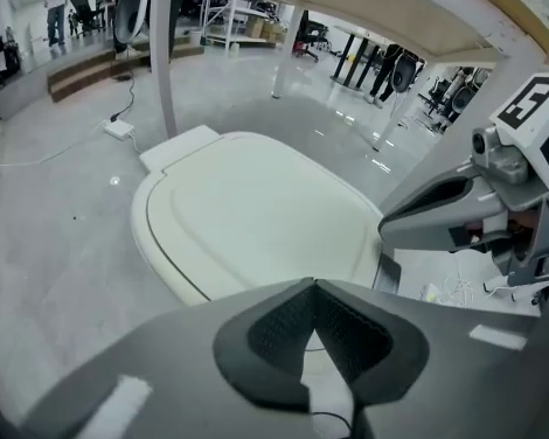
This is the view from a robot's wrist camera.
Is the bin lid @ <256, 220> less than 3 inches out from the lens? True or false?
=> False.
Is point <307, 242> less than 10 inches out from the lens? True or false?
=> True.
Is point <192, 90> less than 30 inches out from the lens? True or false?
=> False.
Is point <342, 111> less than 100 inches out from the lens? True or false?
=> True.
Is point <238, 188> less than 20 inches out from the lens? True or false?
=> True.
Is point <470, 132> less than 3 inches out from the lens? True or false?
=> False.
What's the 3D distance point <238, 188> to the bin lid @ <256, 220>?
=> Approx. 1.4 inches.
